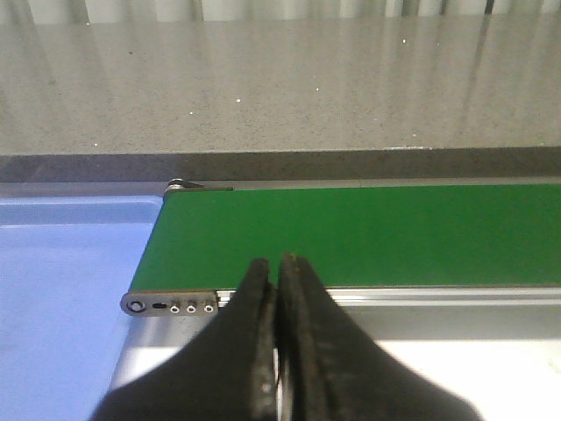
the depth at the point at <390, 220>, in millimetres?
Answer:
437mm
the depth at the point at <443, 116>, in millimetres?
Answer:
584mm
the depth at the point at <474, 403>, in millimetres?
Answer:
354mm
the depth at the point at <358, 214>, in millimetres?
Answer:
447mm
